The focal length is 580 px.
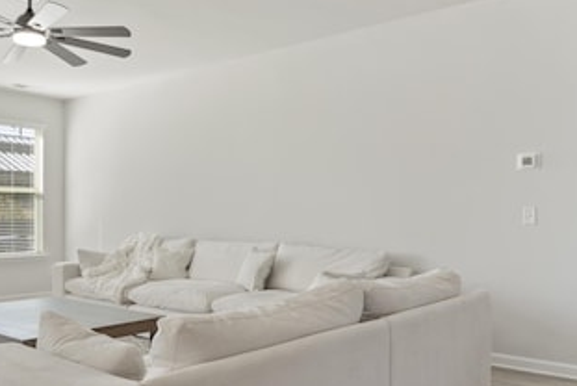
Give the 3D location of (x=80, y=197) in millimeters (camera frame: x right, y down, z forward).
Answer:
(-2734, 64, 7314)

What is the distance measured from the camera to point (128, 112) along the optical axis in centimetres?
683

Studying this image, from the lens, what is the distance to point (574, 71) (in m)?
4.07

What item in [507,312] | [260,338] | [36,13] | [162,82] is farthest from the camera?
[162,82]

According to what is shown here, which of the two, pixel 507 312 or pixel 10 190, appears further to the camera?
pixel 10 190

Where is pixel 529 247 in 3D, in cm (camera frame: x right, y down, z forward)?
(165, 39, 416)

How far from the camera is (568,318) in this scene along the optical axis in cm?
397

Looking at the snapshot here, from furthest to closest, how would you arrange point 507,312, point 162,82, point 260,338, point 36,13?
point 162,82
point 507,312
point 36,13
point 260,338

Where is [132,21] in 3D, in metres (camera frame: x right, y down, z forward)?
(-1.26, -1.36, 4.62)

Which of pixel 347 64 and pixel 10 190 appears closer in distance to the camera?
pixel 347 64

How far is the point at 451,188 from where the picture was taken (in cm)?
451

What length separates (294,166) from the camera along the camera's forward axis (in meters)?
5.32

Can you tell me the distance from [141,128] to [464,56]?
3.71 m

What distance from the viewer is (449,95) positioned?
4553 mm

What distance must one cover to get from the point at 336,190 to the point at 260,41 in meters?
1.50

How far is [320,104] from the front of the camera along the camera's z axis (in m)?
5.20

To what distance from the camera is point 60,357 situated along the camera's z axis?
163cm

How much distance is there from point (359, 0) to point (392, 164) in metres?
1.27

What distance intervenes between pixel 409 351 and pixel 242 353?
97 centimetres

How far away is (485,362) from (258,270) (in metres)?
2.21

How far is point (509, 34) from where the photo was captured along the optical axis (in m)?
4.33

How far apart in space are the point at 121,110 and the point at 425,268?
4.19 meters
